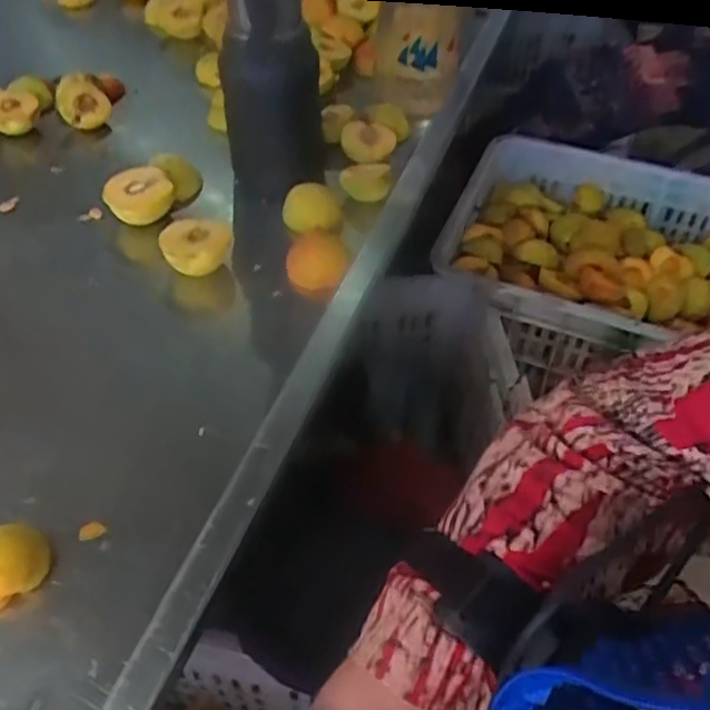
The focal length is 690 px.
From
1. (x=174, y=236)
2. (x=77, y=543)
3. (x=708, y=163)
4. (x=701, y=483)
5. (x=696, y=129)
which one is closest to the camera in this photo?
(x=701, y=483)

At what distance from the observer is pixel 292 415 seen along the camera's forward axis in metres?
0.52

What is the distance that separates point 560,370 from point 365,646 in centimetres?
58.6

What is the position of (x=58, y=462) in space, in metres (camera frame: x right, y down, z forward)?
(-0.223, 0.081, 0.522)

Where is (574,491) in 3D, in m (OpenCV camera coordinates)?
(0.093, 0.057, 0.293)

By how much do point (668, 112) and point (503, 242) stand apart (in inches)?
8.76

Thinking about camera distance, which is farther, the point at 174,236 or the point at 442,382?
the point at 442,382

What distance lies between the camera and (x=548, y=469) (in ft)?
0.97

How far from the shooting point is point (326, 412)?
0.84 meters

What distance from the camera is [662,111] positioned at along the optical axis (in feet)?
2.47

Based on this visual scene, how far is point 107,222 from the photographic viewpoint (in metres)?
0.70

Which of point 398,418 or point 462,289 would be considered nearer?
point 462,289

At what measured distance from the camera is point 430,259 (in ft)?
2.56

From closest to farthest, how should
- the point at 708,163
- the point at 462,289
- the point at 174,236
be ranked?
1. the point at 174,236
2. the point at 462,289
3. the point at 708,163

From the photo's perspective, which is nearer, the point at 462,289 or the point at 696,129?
the point at 462,289

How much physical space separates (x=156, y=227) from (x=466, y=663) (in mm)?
545

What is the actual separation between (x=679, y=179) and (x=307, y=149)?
401mm

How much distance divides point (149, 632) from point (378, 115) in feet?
1.76

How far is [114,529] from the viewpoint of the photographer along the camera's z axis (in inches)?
19.12

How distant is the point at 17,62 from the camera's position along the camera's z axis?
122.6 cm

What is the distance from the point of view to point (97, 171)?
31.30 inches

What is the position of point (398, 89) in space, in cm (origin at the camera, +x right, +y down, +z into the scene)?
(4.3, -25.8, 67.6)

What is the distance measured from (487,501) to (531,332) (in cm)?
50.3
